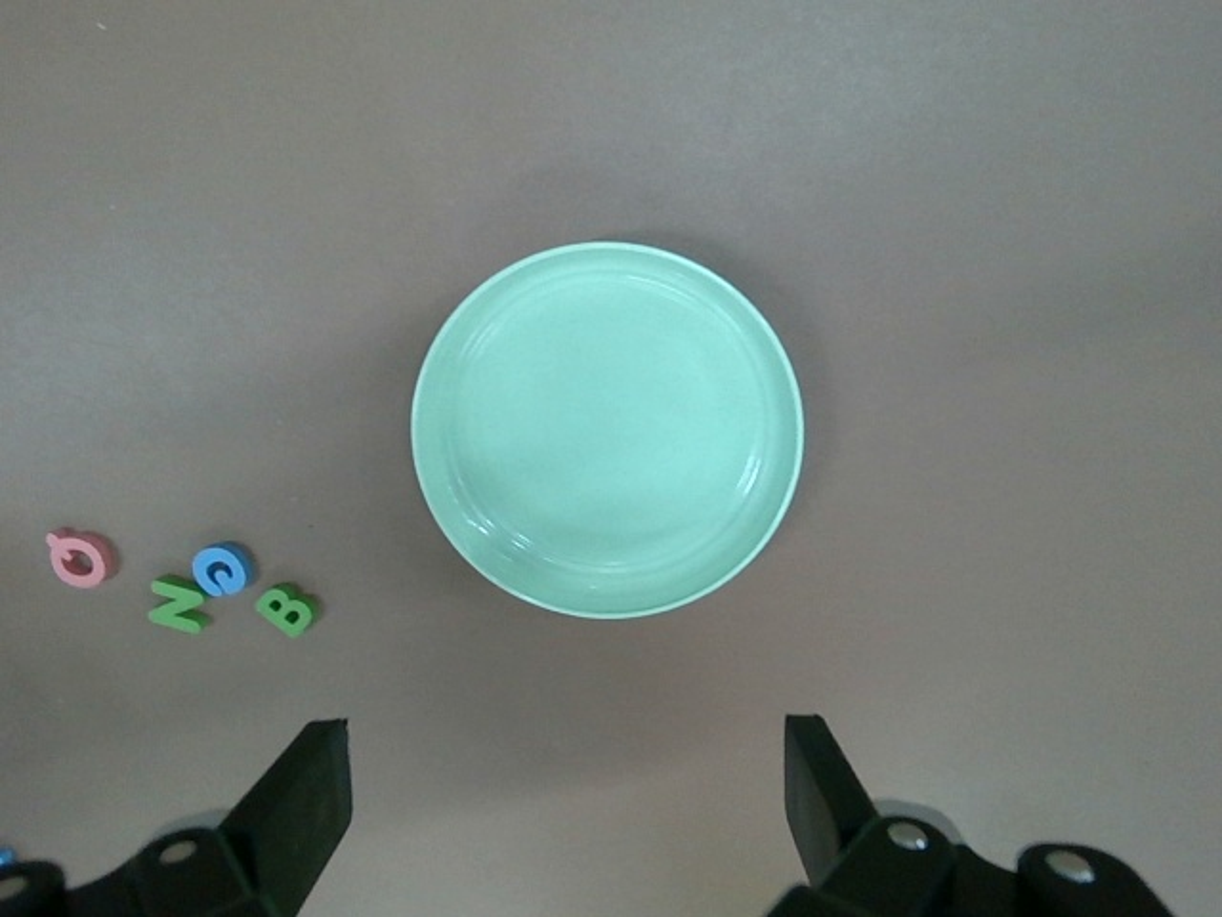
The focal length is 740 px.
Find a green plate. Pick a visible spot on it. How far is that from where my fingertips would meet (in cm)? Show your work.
Where the fingertips would meet: pixel (566, 730), depth ≈ 16.4 cm
Green plate: pixel (608, 405), depth ≈ 39.1 cm
Ahead = object depth − fingertip depth = 39.1 − 16.4 = 22.7 cm
Right of the fingertips ≈ 0.7 cm
Down from the fingertips ≈ -8.9 cm
Total distance = √(ahead² + right² + down²) = √(22.7² + 0.7² + (-8.9)²) = 24.4 cm
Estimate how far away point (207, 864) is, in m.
0.101
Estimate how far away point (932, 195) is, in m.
0.355
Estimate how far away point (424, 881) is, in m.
0.511
